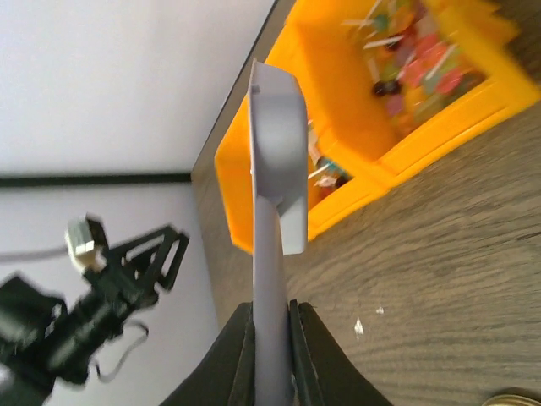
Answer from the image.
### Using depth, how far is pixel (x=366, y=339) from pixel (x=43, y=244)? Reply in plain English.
Between pixel (x=366, y=339) and pixel (x=43, y=244), the distance is 746 mm.

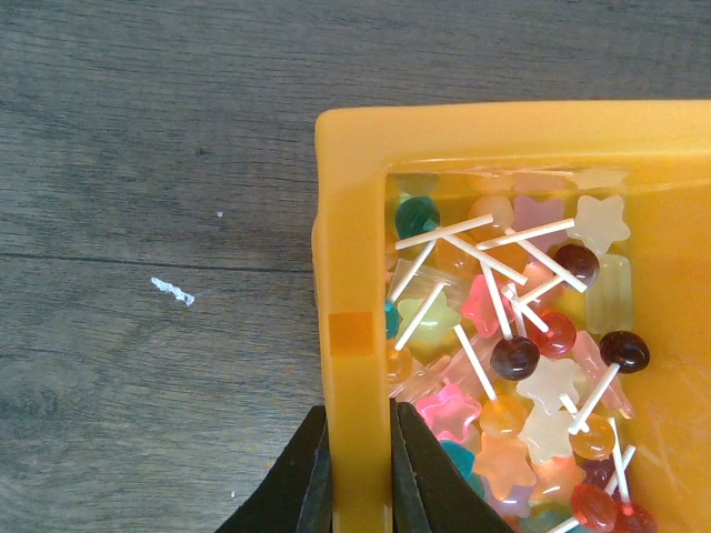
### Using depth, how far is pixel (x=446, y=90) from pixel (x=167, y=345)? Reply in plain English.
Between pixel (x=446, y=90) and pixel (x=167, y=345), the distance is 125 mm.

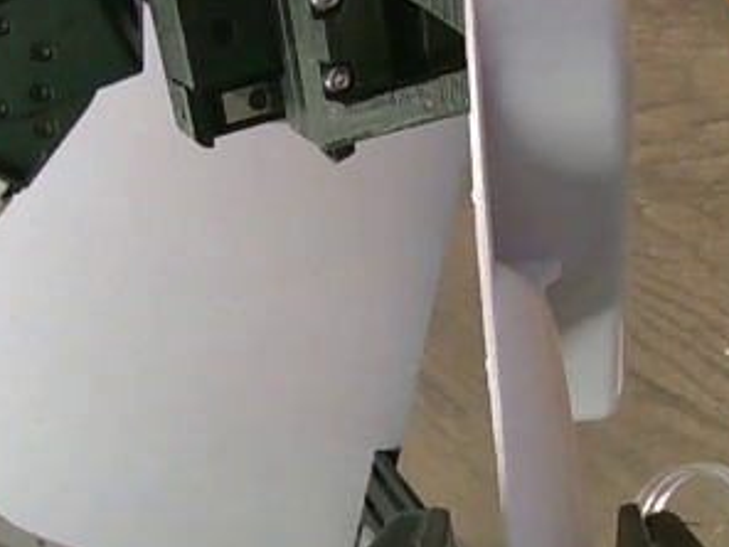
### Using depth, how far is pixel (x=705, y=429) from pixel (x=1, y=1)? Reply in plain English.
Between pixel (x=705, y=429) and pixel (x=1, y=1), the distance is 349 mm.

